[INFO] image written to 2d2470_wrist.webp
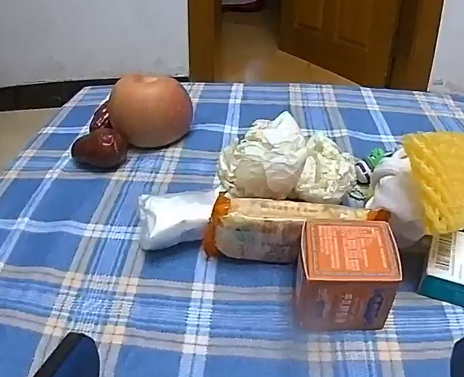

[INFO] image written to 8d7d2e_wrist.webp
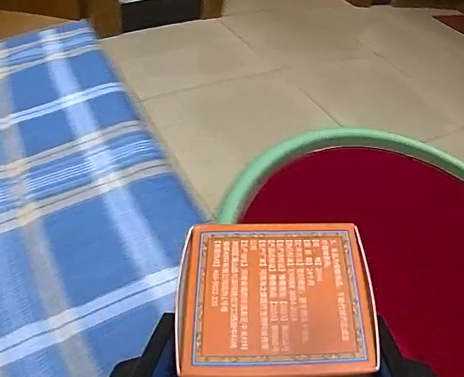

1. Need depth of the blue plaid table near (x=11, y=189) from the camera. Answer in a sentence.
The distance between the lens and the blue plaid table near (x=11, y=189) is 20.7 cm.
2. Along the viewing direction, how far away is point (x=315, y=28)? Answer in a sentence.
Point (x=315, y=28) appears at a camera distance of 171.7 cm.
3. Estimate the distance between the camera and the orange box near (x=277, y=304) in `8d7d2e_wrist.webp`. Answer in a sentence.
From where the picture was taken, the orange box near (x=277, y=304) in `8d7d2e_wrist.webp` is about 9.9 cm away.
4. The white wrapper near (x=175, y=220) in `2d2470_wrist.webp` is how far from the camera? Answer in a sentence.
The estimated depth of the white wrapper near (x=175, y=220) in `2d2470_wrist.webp` from the camera is 25.5 cm.
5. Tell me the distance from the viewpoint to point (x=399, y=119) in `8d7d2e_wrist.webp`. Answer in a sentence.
Point (x=399, y=119) in `8d7d2e_wrist.webp` is at a depth of 129.5 cm.
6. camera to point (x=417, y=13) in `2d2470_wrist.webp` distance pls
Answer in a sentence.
Seen from the camera, point (x=417, y=13) in `2d2470_wrist.webp` lies at a depth of 143.8 cm.
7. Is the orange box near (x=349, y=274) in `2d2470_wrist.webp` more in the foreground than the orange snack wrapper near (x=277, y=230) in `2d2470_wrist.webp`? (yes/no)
Yes
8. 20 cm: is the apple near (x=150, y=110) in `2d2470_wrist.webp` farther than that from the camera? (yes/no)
Yes
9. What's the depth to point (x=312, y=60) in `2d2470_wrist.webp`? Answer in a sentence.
Point (x=312, y=60) in `2d2470_wrist.webp` is at a depth of 221.2 cm.
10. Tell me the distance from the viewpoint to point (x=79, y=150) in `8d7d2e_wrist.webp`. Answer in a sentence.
The z-distance from the camera to point (x=79, y=150) in `8d7d2e_wrist.webp` is 22.9 cm.
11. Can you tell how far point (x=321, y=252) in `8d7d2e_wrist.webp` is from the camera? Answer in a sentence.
Along the camera's viewing axis, point (x=321, y=252) in `8d7d2e_wrist.webp` is 10.9 cm out.
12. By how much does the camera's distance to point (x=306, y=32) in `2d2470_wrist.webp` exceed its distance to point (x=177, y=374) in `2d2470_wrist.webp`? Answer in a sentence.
The camera's distance to point (x=306, y=32) in `2d2470_wrist.webp` is greater than its distance to point (x=177, y=374) in `2d2470_wrist.webp` by 197.1 cm.
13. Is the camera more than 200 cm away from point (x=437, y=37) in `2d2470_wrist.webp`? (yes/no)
No
